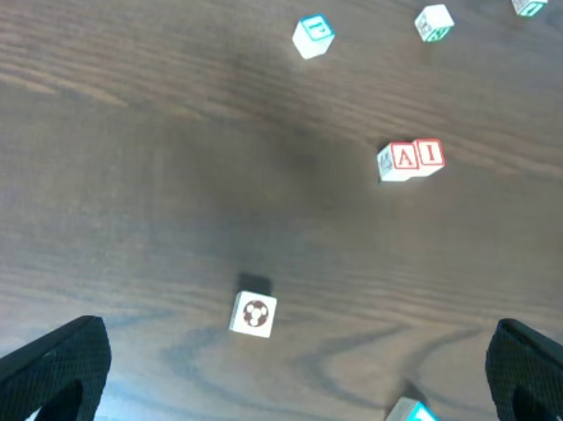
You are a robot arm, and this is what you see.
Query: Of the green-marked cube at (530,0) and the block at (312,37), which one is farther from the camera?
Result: green-marked cube
